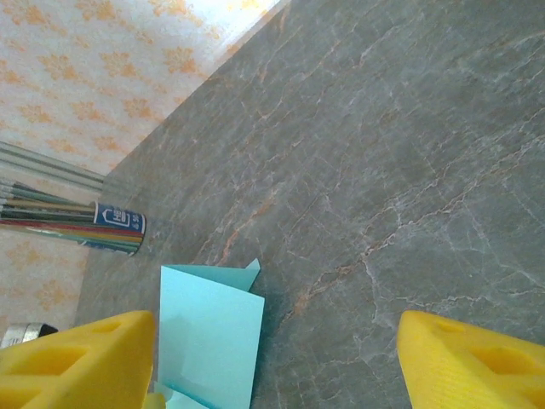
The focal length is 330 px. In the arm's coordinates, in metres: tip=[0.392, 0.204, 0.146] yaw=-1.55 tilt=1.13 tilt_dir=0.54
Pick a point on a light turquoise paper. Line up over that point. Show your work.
Light turquoise paper: at (209, 315)
Where the gripper would land: (451, 342)
Gap right in the image ≈ -0.167 m
Gap up in the image ≈ 0.024 m
Image right, in the arm's axes = (cos(yaw), sin(yaw)) = (cos(-1.55), sin(-1.55)) = (0.021, -1.000)
Image up, in the arm's axes = (-sin(yaw), cos(yaw)) = (1.000, 0.021)
Move = gap right × image right + gap up × image up = -0.167 × (0.021, -1.000) + 0.024 × (1.000, 0.021) = (0.020, 0.168) m
New position = tip + move = (0.392, 0.204) + (0.020, 0.168) = (0.412, 0.372) m
Length of the move = √(0.020² + 0.168²) = 0.169 m
Lined up to begin with (within 0.02 m)? 0.169 ≥ 0.02, so no
